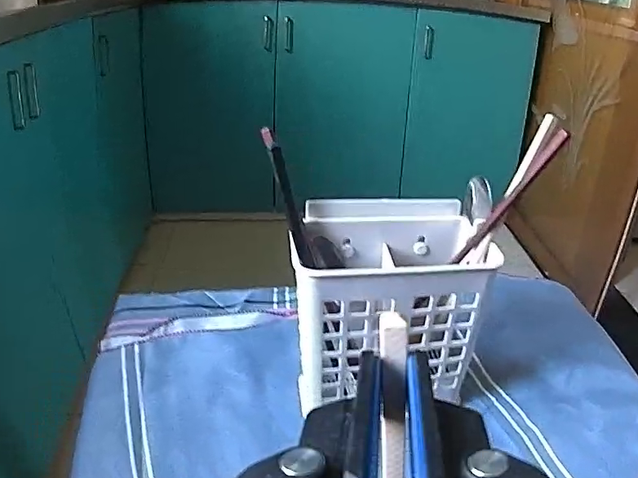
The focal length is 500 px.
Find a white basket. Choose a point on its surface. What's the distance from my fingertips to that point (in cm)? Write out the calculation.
Where the fingertips would meet: at (391, 369), depth ≈ 13.1 cm
White basket: at (438, 296), depth ≈ 34.3 cm
Forward = object depth - fingertip depth = 34.3 - 13.1 = 21.2 cm
Right of the fingertips ≈ 3.2 cm
Down from the fingertips ≈ 0.5 cm
Distance = √(forward² + right² + down²) = √(21.2² + 3.2² + 0.5²) = 21.4 cm
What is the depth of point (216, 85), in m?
1.398
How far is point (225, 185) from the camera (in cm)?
156.6
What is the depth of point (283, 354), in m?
0.452
